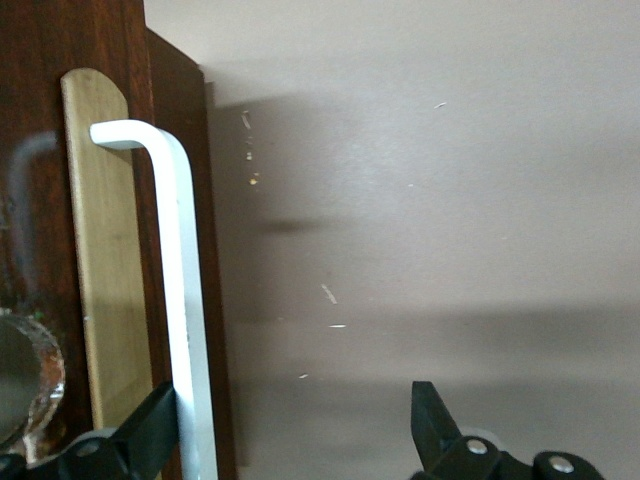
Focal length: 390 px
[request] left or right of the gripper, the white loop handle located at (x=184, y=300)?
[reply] left
